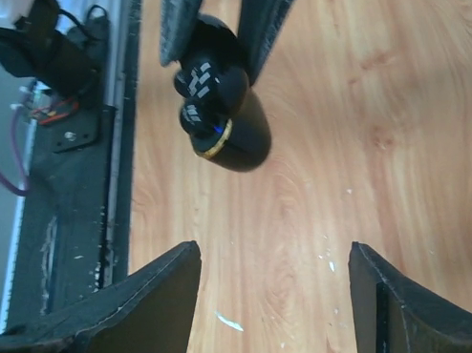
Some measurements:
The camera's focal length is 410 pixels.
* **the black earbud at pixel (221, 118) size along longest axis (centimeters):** 5.2
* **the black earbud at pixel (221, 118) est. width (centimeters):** 2.4
